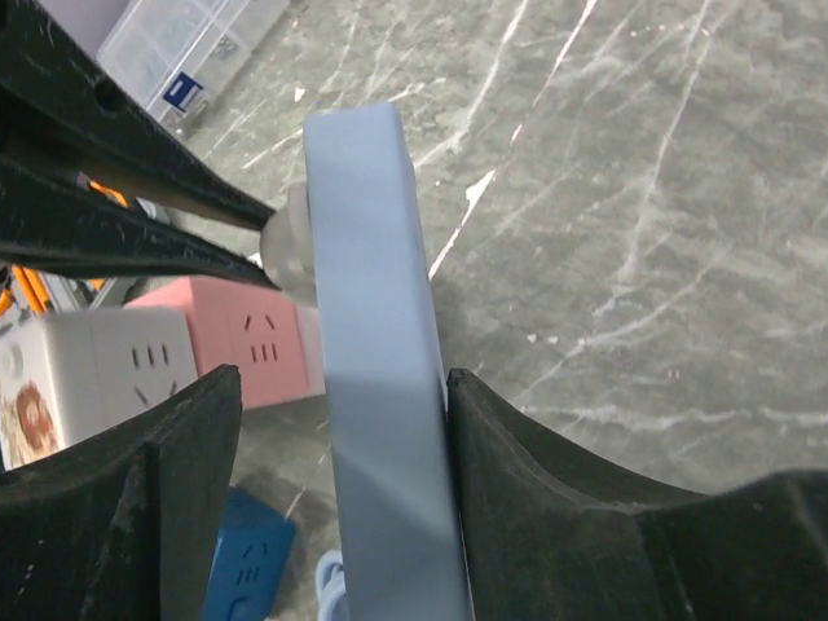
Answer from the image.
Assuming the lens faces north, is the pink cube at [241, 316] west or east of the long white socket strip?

west

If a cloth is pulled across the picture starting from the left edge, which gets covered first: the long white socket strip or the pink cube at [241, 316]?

the pink cube

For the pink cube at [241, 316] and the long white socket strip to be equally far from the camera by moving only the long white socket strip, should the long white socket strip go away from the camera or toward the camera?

away from the camera

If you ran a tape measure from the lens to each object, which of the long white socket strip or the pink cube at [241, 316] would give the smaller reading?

the long white socket strip

